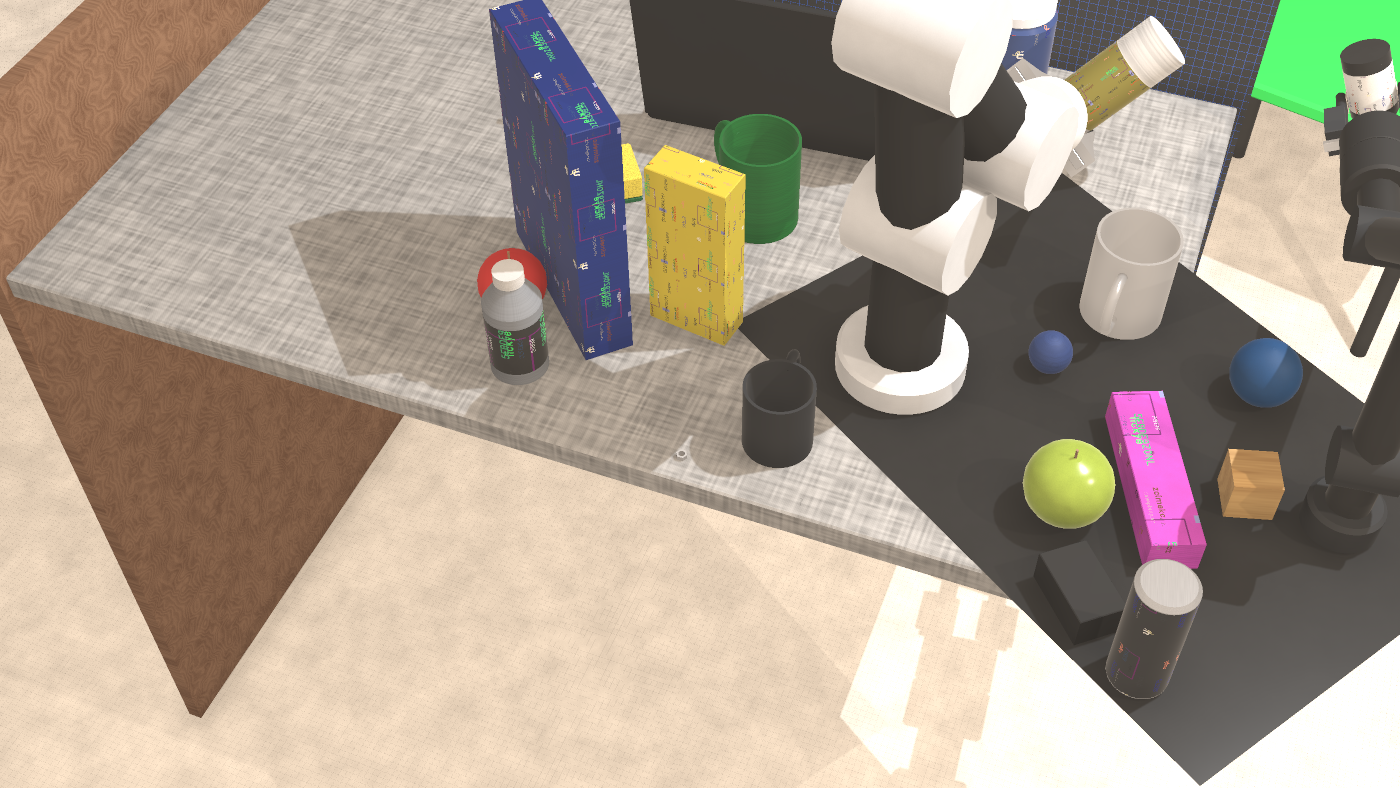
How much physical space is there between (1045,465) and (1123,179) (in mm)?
492

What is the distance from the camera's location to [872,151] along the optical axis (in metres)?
1.80

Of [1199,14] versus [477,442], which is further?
[477,442]

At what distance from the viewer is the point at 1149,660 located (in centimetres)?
131.0

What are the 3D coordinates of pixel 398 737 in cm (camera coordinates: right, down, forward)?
(-43.4, 49.5, 233.8)

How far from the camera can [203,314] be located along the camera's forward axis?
5.466 feet

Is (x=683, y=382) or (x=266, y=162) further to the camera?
(x=266, y=162)

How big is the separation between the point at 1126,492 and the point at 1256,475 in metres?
0.12

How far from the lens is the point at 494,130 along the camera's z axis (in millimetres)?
1858

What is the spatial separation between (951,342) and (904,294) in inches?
4.90

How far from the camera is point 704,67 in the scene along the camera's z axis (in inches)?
69.53

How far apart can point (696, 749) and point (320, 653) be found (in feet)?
1.93

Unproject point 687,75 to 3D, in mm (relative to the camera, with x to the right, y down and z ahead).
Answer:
(-14, -350, 1786)

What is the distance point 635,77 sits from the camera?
75.60 inches

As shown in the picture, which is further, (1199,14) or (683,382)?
(1199,14)

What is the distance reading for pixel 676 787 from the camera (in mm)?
2282

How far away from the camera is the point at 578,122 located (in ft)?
4.64

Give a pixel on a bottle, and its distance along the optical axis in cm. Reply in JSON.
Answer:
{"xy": [514, 325], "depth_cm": 153.5}
